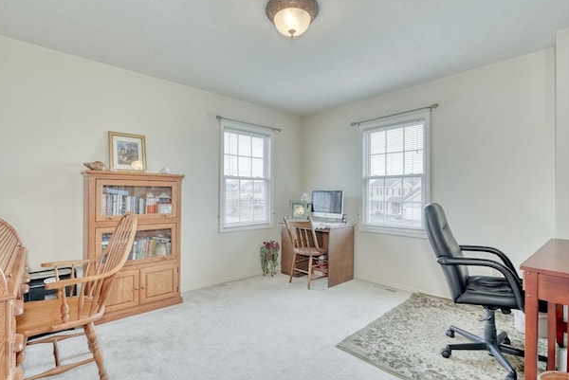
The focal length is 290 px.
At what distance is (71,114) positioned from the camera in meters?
2.77

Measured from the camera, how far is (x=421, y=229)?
354cm

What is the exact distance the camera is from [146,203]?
305 cm

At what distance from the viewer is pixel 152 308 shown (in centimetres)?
289

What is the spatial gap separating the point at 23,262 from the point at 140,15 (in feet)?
6.00

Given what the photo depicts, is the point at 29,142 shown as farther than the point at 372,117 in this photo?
No

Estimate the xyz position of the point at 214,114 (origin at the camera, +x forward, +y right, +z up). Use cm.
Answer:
(387, -93, 101)

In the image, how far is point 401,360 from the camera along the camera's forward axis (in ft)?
6.82

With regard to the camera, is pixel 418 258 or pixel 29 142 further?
pixel 418 258

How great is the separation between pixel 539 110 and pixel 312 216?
9.72ft

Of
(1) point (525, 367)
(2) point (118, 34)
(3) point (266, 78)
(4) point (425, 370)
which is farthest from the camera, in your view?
(3) point (266, 78)

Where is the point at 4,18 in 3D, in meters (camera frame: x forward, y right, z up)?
(2.17, -2.13, 1.30)

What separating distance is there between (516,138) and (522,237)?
3.16 feet

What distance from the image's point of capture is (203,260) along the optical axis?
12.2ft

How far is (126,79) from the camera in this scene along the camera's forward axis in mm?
3112

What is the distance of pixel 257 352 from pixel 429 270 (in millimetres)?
2324

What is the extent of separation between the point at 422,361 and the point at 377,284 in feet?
5.97

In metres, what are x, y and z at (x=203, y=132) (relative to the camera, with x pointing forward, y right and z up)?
(3.75, -1.05, 0.75)

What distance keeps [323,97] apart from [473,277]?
2712mm

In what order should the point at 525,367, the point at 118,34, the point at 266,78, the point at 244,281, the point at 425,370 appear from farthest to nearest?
1. the point at 244,281
2. the point at 266,78
3. the point at 118,34
4. the point at 425,370
5. the point at 525,367

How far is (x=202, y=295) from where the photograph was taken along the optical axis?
338 cm

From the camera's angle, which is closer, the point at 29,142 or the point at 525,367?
the point at 525,367

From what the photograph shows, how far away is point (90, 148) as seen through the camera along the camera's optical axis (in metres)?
2.88
